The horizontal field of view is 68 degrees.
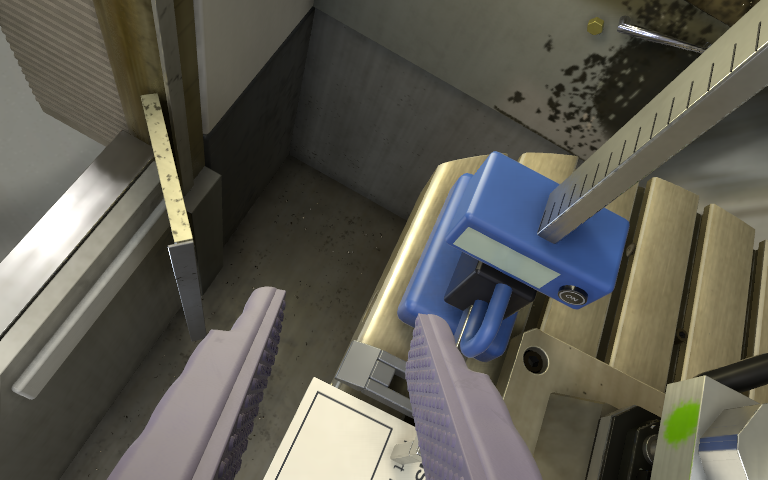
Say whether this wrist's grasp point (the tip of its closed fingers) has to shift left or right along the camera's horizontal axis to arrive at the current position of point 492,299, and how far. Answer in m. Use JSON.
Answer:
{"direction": "right", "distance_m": 0.076}

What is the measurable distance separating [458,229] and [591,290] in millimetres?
79

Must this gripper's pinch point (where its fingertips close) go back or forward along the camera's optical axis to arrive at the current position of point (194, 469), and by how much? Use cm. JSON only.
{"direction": "back", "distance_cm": 10.9}

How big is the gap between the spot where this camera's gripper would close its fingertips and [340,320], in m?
0.831

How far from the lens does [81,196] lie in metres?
0.574

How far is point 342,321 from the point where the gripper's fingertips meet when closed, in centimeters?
83.1

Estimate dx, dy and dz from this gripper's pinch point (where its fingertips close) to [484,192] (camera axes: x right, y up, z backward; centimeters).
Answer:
(6.7, 5.9, -10.1)

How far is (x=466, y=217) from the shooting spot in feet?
0.987

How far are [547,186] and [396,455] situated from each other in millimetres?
191

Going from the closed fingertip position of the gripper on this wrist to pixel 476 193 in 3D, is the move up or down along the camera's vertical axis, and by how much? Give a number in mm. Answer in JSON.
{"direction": "up", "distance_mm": 58}

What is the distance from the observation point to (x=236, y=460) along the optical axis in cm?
12.6

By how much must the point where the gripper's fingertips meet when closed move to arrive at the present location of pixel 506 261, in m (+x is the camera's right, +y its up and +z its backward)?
(0.081, 0.021, -0.112)

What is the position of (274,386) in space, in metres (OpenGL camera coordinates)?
(-0.183, -0.245, -0.954)

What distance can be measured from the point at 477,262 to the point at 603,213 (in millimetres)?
76

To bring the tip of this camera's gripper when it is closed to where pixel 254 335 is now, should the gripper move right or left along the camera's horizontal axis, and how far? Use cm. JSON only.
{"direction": "left", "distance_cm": 2.2}

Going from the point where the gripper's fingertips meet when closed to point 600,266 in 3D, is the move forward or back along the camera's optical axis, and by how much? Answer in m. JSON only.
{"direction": "forward", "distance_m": 0.101}

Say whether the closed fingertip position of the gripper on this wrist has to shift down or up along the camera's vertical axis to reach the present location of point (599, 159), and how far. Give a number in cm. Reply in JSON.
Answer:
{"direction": "up", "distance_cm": 7.1}

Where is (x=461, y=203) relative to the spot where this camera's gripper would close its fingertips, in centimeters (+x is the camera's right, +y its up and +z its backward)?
(5.8, 5.5, -12.8)

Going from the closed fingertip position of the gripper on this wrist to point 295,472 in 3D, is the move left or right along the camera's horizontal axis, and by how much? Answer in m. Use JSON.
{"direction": "left", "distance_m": 0.042}

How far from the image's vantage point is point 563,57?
66.6 cm
